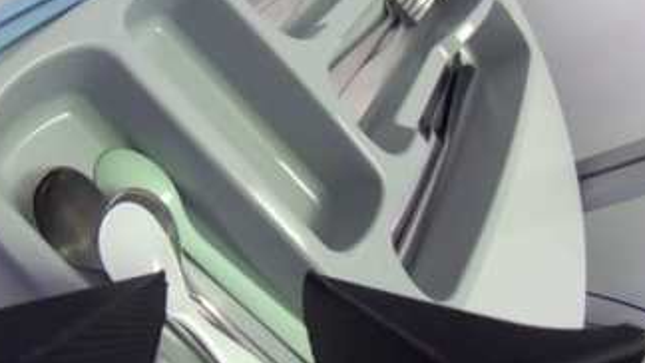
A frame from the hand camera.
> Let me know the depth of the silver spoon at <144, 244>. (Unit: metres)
0.144 metres
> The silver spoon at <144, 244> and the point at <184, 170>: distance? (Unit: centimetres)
3.0 centimetres
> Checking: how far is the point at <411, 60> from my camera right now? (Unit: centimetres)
28.9 centimetres
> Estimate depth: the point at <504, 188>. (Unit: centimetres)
24.9 centimetres
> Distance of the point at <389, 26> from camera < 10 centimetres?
no
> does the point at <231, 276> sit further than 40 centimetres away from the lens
no
